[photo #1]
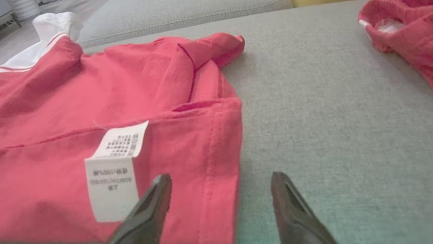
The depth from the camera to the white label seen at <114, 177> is 12.2 cm.
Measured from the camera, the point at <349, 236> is 11.9 cm away.
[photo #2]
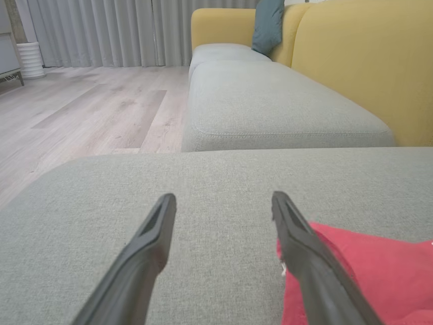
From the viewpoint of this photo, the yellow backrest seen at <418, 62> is 61.6 cm away.
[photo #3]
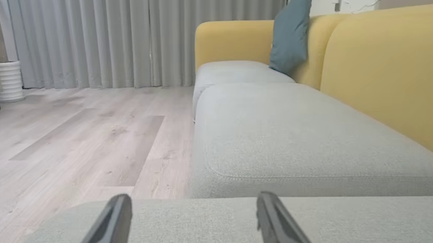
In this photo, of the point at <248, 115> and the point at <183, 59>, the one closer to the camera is the point at <248, 115>.
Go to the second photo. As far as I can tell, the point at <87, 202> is 30.8 cm from the camera.
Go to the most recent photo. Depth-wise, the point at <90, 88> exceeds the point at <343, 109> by 270.9 cm.
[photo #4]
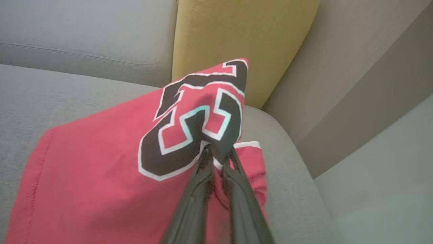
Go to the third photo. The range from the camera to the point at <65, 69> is 377.7 cm.
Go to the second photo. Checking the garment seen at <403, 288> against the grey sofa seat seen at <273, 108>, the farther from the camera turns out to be the grey sofa seat.
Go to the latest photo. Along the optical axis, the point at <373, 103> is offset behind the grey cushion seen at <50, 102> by 7.8 cm.
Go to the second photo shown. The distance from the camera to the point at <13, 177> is 104.6 cm.
